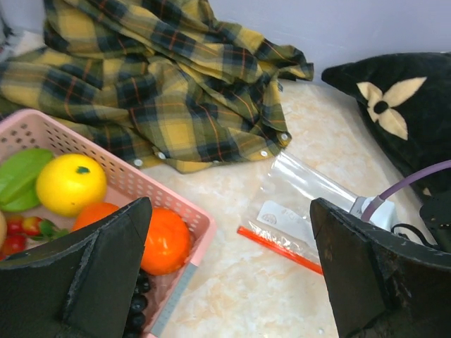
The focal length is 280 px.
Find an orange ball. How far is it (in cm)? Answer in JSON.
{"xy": [168, 239], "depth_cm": 33.0}
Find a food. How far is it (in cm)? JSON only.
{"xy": [71, 183], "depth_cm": 32.7}
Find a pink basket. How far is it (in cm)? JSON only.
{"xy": [29, 128], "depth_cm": 35.7}
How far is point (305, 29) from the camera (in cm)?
60.8
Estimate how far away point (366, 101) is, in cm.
61.3
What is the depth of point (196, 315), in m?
0.361
